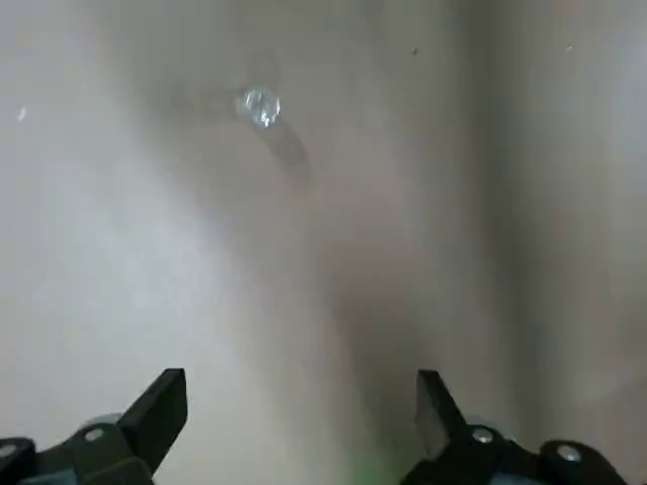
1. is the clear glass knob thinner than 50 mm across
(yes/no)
yes
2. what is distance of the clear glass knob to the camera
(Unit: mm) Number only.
343
